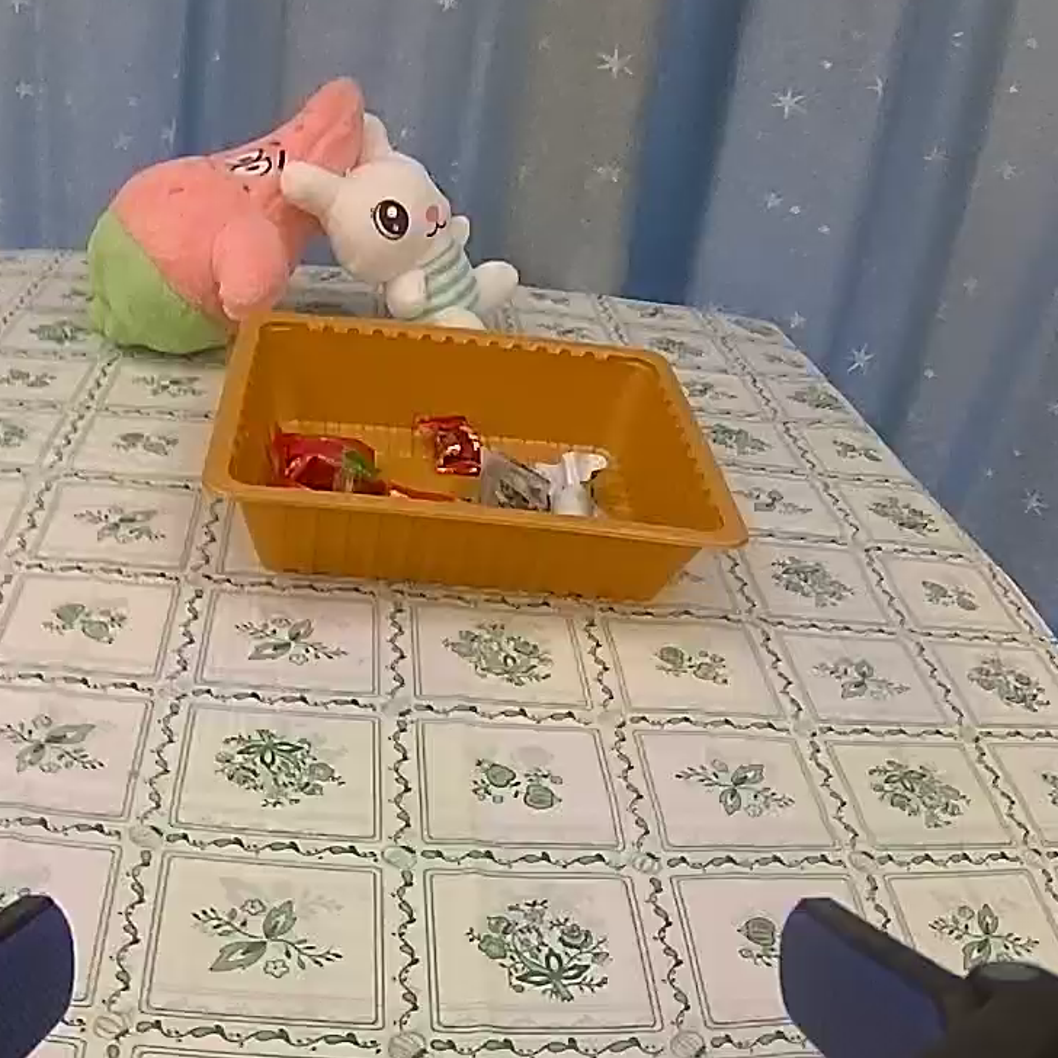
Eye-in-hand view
The camera is separated from the shallow orange plastic tray located at (300, 369) by 0.66 meters.
The real-world distance between the shallow orange plastic tray located at (300, 369) and the white plush rabbit located at (388, 225) is approximately 0.15 meters.
The shallow orange plastic tray located at (300, 369) is approximately 0.27 meters in width.
